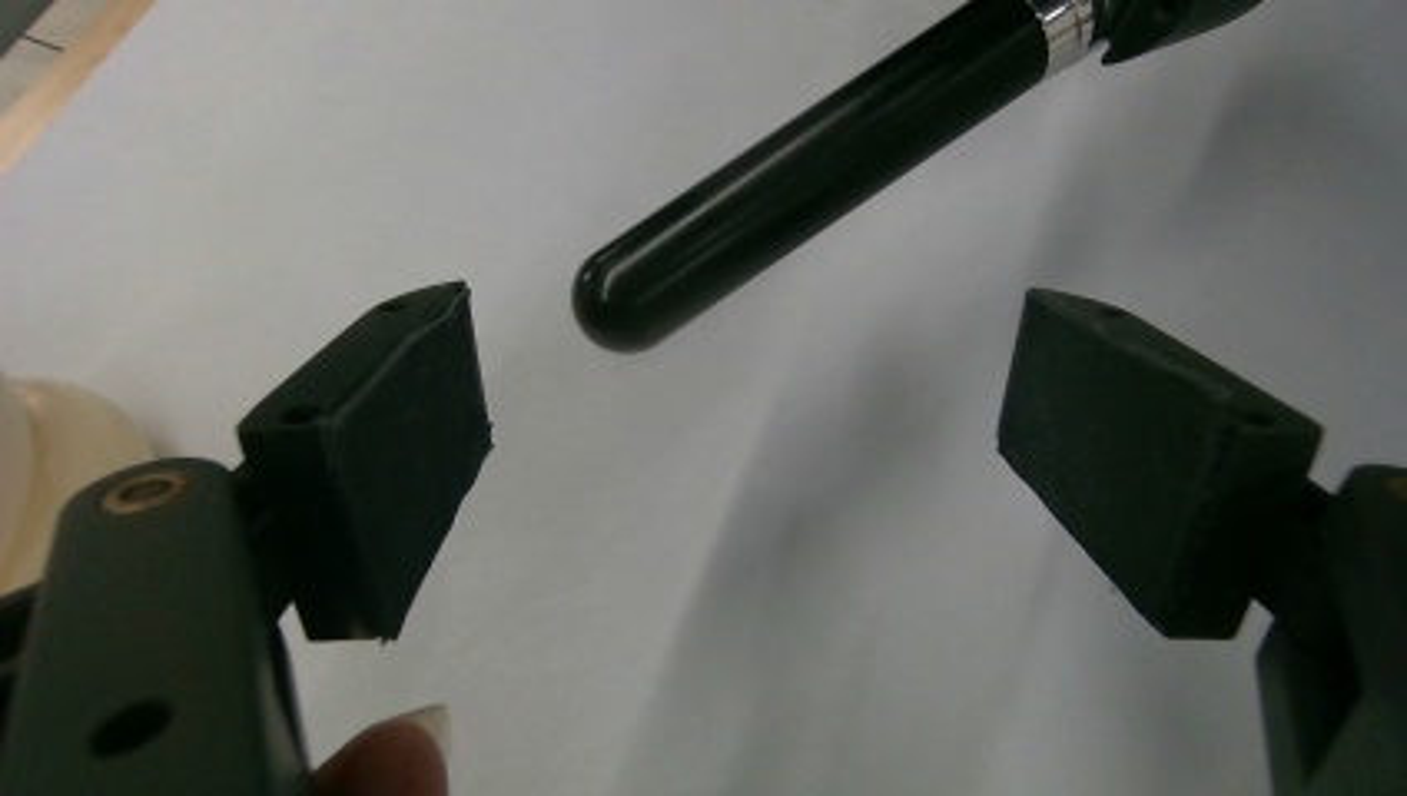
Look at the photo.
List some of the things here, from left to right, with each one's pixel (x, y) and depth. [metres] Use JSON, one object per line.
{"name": "cream plastic object", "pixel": [58, 439], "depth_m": 0.171}
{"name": "black pen", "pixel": [671, 266], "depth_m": 0.101}

